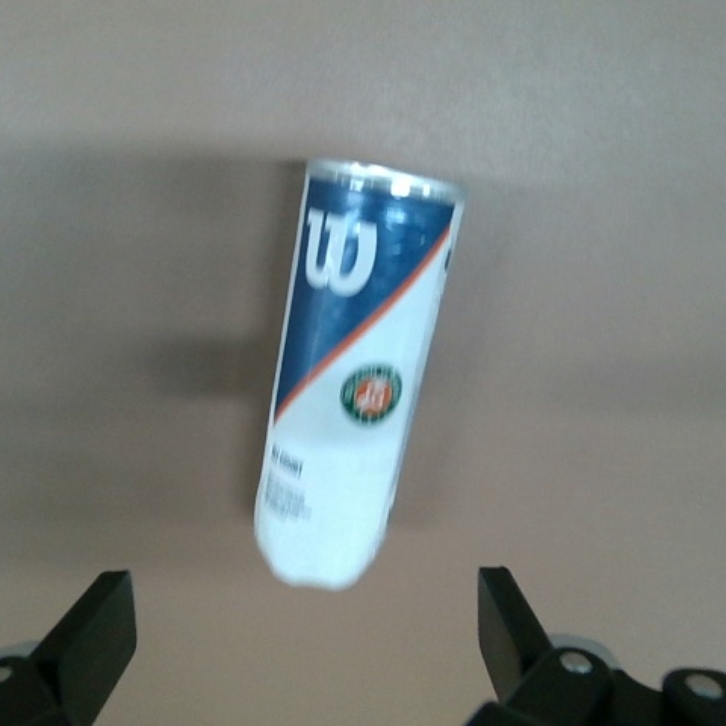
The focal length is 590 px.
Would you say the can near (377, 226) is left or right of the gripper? right
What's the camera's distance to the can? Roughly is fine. approx. 238 mm
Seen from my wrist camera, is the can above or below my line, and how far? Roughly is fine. 107 mm up
